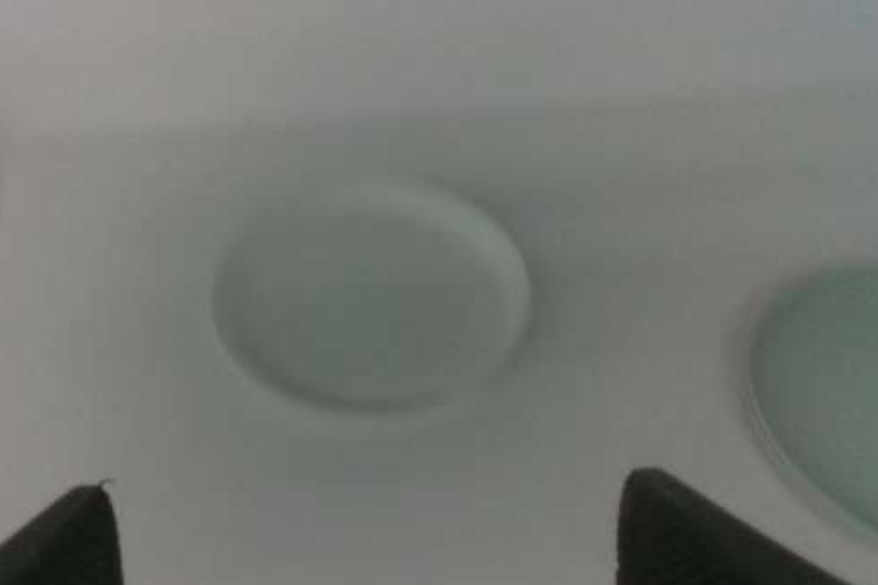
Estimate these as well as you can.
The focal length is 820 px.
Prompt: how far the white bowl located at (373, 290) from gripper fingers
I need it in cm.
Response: approx. 37.3 cm

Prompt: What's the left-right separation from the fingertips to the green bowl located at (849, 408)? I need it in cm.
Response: right 25.7 cm

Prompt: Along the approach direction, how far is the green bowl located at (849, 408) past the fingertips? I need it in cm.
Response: approx. 27.5 cm

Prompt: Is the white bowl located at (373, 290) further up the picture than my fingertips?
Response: yes

